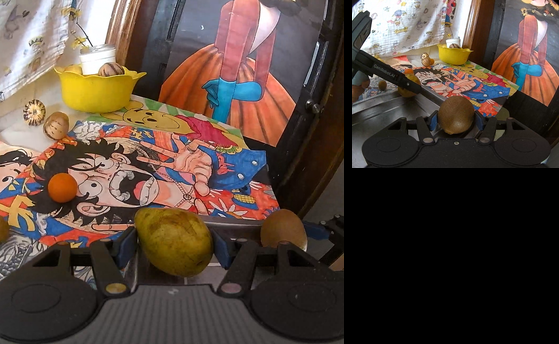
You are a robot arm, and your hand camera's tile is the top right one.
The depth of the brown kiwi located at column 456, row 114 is 11.5 cm.
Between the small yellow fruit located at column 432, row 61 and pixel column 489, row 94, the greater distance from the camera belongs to the small yellow fruit located at column 432, row 61.
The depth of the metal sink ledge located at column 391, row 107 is 16.3 cm.
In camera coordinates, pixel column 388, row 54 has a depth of 36.9 cm.
